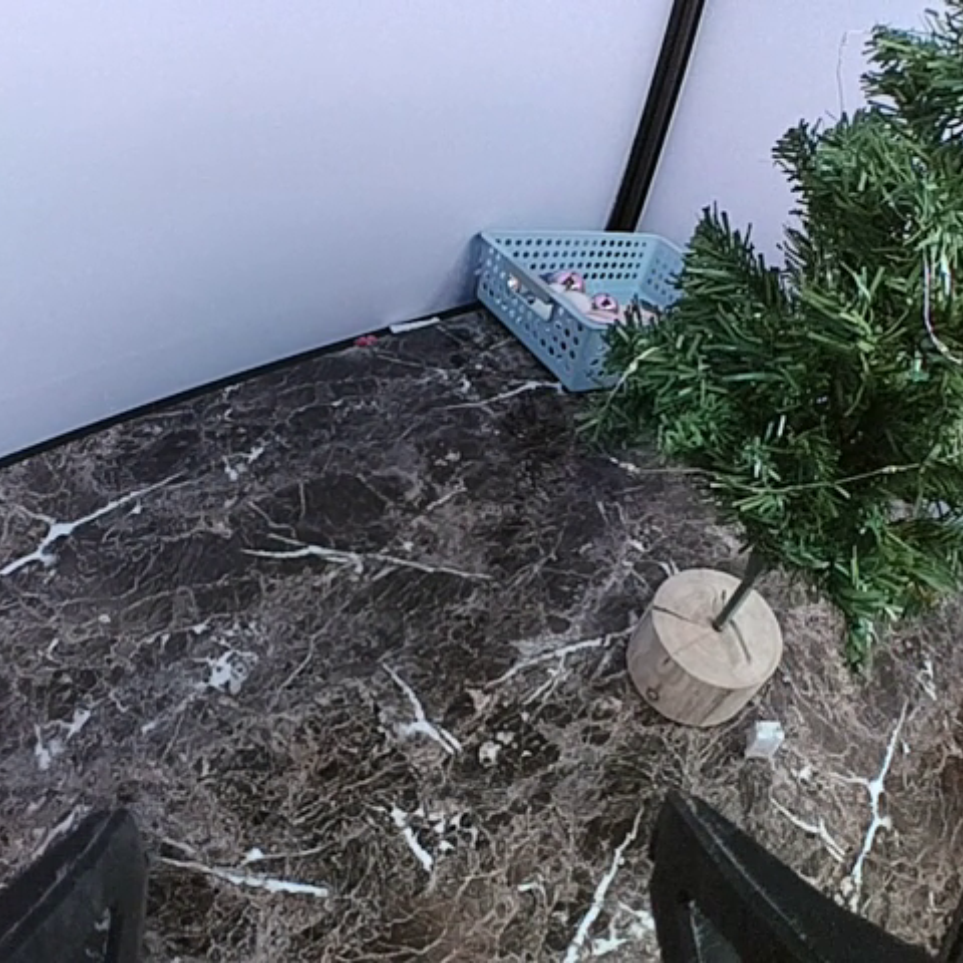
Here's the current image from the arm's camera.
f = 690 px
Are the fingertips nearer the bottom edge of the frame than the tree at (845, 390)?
Yes.

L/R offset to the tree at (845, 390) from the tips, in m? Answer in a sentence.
To line the gripper up with the tree at (845, 390), it needs to move 0.175m to the right.

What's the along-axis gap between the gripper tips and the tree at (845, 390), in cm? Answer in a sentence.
To be level with the tree at (845, 390), the gripper must still advance 15.7cm.

